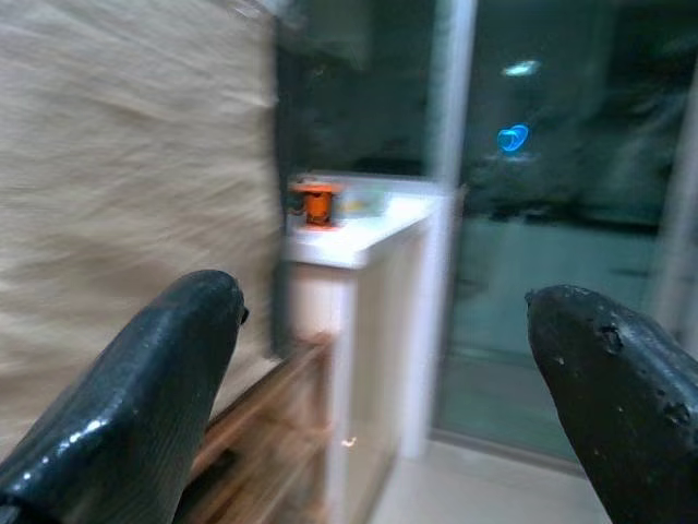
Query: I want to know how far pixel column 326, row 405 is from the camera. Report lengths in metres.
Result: 0.758 metres
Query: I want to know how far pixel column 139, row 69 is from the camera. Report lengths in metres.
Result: 0.322 metres
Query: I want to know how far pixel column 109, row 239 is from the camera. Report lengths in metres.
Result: 0.311 metres
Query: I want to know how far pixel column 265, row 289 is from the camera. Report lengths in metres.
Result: 0.530 metres
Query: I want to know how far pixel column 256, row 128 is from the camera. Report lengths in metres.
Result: 0.477 metres
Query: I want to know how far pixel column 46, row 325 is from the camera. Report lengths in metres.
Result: 0.277 metres
